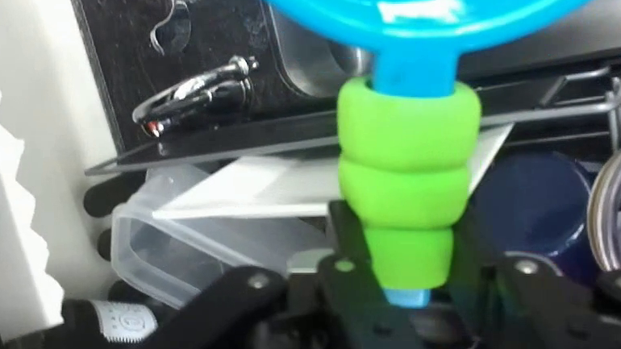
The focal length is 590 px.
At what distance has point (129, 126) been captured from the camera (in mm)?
549

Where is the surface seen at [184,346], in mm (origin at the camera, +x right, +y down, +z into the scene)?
(-21, 29, 99)

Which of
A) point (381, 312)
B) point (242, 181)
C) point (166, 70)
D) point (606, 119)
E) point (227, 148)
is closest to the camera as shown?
point (381, 312)

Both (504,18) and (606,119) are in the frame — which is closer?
(504,18)

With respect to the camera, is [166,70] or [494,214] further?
[166,70]

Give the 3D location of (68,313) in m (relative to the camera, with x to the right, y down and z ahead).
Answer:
(-0.176, 0.101, 0.427)

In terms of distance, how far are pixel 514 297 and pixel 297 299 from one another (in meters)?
0.044

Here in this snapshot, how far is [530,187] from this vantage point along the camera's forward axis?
1.014ft

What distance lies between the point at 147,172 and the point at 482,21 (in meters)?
0.363

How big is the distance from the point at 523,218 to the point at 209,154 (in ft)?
0.708

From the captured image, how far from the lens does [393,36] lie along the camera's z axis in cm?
14.1

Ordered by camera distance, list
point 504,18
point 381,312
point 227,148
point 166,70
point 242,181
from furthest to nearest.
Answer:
point 166,70, point 227,148, point 242,181, point 504,18, point 381,312

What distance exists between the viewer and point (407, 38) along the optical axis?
141 mm

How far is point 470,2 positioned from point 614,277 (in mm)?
72

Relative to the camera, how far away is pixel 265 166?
392 millimetres

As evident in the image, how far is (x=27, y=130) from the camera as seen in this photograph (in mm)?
485

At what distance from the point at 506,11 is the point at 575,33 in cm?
44.3

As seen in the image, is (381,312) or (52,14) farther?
(52,14)

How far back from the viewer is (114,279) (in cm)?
52.8

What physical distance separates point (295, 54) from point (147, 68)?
0.142 m

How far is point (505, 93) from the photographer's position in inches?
14.32

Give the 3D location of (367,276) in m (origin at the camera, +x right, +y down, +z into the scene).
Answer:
(0.012, 0.021, 0.124)

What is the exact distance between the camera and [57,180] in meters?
0.501
